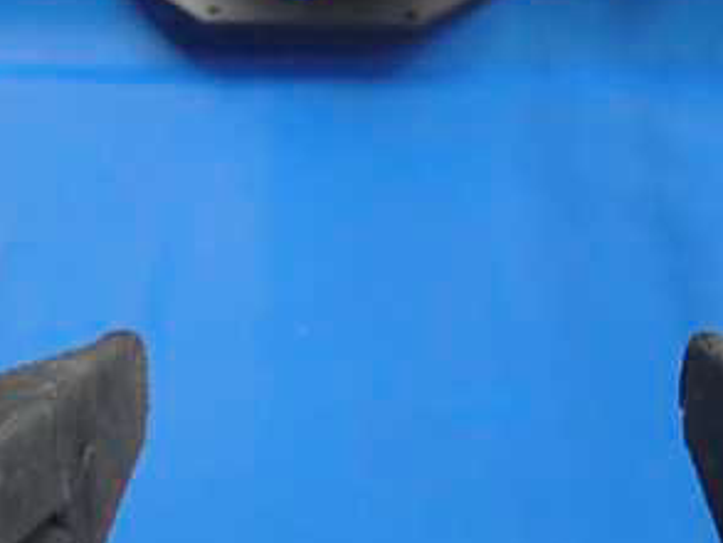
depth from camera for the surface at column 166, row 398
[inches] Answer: Its depth is about 19.3 in.
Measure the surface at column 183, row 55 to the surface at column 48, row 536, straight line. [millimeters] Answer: roughly 482 mm
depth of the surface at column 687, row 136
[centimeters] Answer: Roughly 59.3 cm from the viewpoint.
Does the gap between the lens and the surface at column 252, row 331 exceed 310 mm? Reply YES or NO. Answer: YES
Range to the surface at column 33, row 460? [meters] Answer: Somewhere near 0.132 m.
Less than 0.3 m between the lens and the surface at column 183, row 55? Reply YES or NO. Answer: NO
